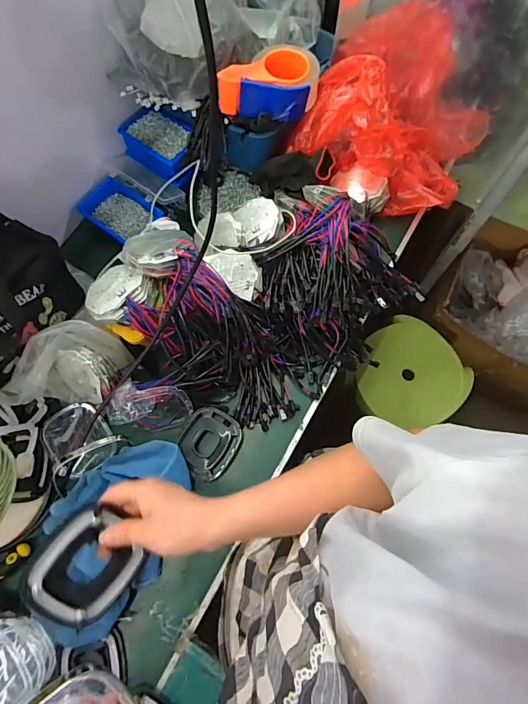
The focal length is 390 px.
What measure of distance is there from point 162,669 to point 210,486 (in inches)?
10.26

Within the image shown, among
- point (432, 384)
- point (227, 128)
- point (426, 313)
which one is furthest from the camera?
point (426, 313)

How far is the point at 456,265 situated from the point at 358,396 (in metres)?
0.442

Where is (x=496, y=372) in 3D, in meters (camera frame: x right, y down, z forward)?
(0.657, 0.057, 1.108)

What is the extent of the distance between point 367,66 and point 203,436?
0.652 meters

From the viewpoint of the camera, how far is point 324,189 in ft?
2.192

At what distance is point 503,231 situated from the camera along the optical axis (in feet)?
4.054

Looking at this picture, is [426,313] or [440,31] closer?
[440,31]

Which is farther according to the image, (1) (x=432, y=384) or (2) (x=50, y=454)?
(1) (x=432, y=384)

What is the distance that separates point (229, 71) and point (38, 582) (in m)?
0.736

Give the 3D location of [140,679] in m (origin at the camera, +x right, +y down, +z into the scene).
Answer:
(-0.181, 0.482, 0.577)

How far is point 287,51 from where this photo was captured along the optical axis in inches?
25.40

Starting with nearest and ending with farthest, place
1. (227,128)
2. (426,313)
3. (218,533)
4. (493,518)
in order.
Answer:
1. (493,518)
2. (218,533)
3. (227,128)
4. (426,313)

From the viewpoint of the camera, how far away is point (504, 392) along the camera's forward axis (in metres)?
1.188

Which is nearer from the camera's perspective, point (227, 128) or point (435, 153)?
point (227, 128)

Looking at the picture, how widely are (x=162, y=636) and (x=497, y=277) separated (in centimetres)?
127.6

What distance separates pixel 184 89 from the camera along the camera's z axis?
68.0cm

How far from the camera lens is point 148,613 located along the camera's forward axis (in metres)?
0.597

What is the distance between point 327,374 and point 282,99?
1.523 ft

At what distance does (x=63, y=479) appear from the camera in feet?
1.986

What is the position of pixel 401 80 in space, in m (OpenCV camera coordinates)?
(0.249, -0.491, 0.710)

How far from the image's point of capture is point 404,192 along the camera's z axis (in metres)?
0.764

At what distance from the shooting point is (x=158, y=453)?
634mm
